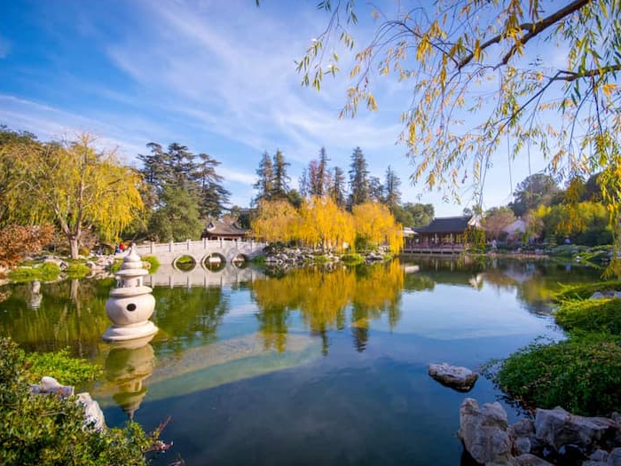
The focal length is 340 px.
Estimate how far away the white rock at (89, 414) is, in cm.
332.8
